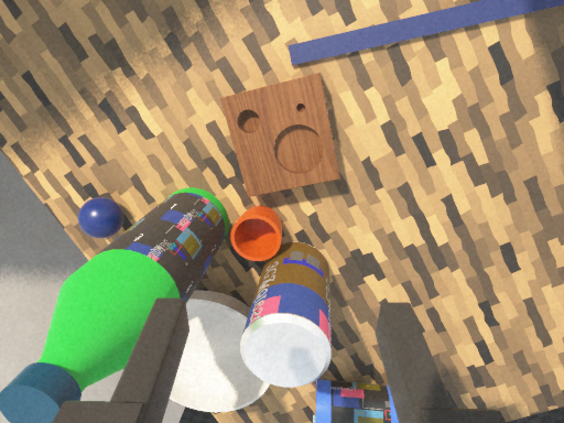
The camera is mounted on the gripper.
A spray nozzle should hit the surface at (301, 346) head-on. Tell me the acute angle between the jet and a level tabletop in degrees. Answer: ~90°.
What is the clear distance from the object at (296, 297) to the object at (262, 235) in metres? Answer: ~0.004 meters.
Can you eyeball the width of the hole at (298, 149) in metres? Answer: ~0.041 meters.
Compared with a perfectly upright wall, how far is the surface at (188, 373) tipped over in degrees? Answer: ~45°.
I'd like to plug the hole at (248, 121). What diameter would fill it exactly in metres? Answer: ~0.019 meters.
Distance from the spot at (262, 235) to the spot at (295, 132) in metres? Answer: ~0.109 meters.
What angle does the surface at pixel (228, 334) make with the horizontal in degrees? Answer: ~0°.
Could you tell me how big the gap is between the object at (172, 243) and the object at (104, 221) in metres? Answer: ~0.032 meters.
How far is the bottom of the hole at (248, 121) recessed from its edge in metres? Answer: ~0.009 meters.
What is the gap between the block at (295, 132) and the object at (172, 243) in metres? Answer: ~0.034 meters.
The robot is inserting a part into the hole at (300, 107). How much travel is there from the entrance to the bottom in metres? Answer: ~0.006 meters.
